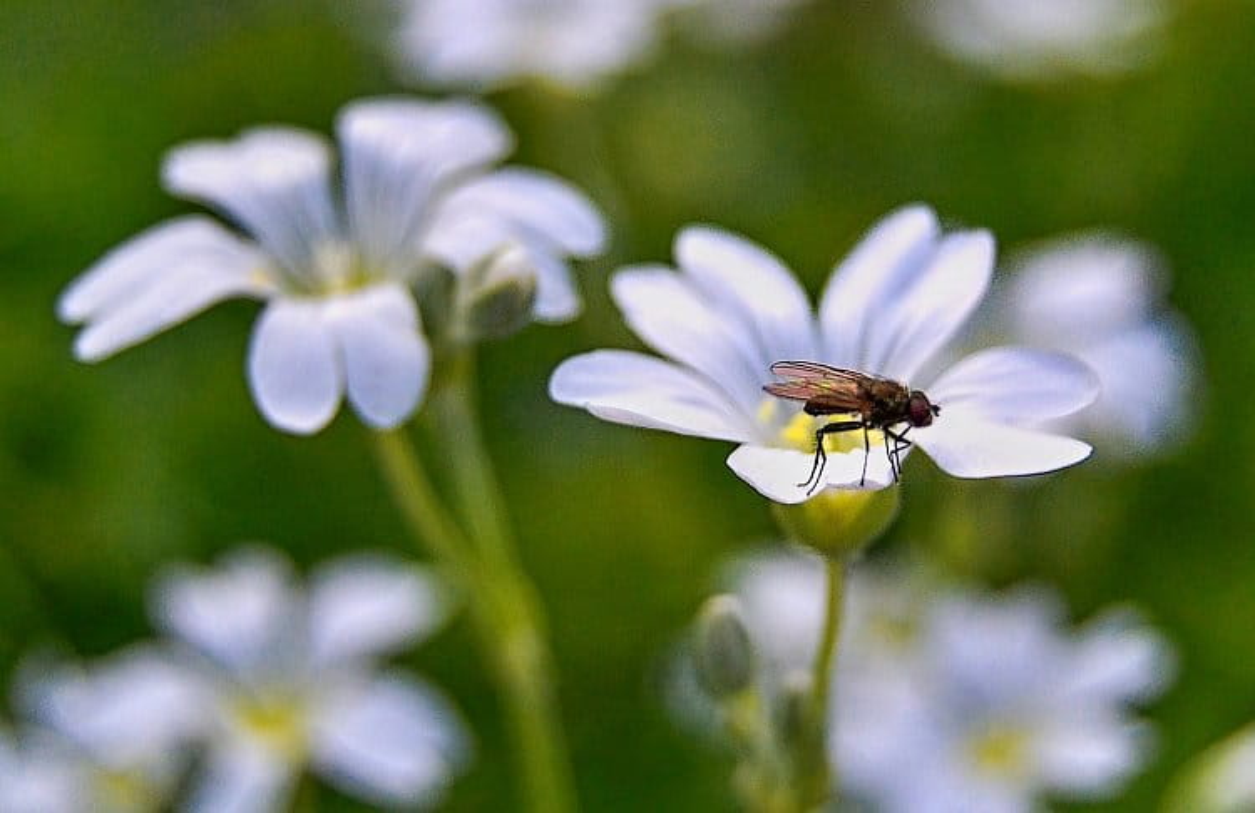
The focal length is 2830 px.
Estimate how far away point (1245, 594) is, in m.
0.140
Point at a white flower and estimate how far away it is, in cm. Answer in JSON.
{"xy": [335, 250], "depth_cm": 10.8}
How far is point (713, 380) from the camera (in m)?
0.094
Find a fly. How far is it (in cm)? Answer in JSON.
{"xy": [855, 403], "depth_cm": 9.2}
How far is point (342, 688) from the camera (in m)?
0.130
